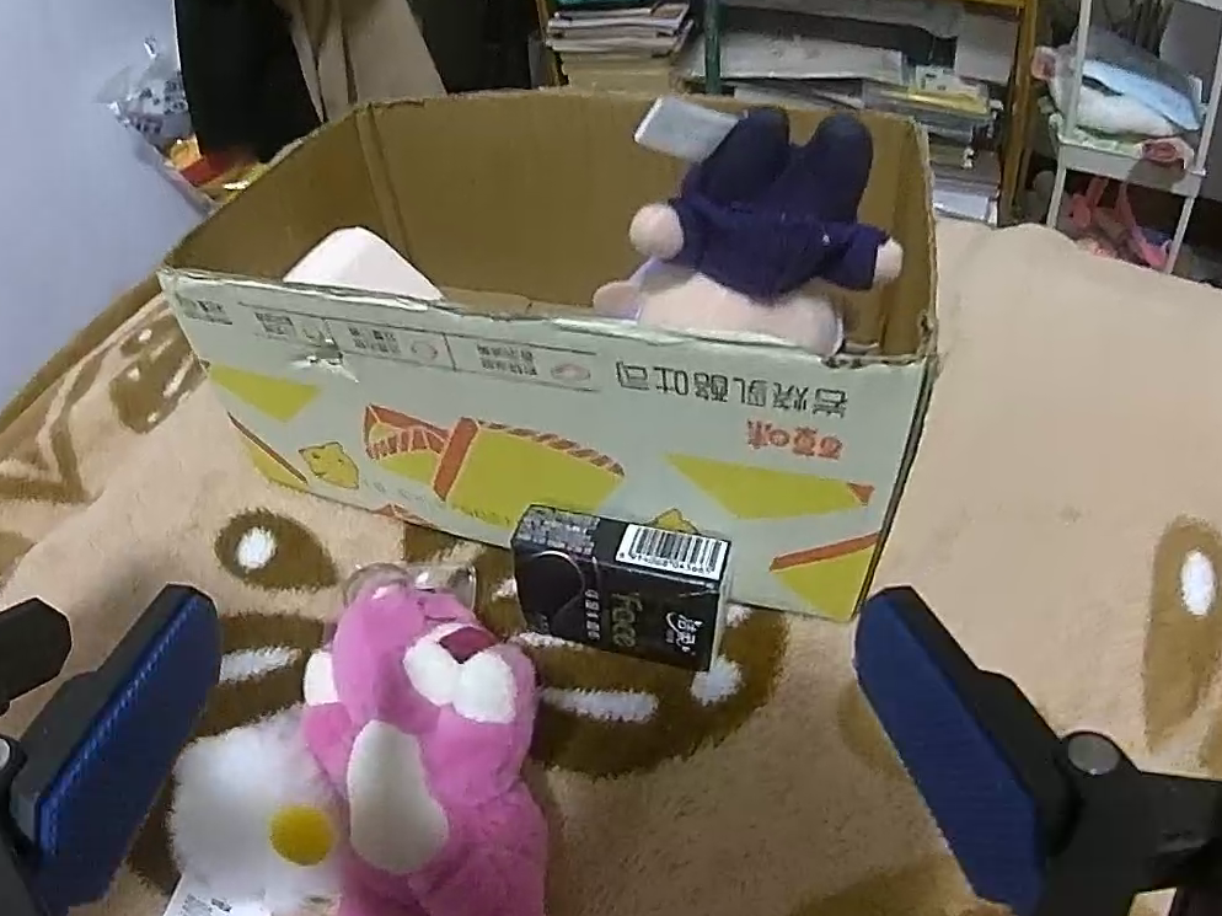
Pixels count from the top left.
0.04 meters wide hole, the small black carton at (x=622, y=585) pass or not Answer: No.
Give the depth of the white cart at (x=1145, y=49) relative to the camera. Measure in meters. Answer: Approx. 0.685 meters.
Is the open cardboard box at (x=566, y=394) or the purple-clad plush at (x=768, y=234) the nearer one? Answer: The purple-clad plush.
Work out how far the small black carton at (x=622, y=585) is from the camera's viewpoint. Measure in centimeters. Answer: Approx. 21.1 centimeters.
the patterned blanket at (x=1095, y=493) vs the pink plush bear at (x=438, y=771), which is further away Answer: The patterned blanket.
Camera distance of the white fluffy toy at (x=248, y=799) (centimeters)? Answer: Approx. 17.7 centimeters.
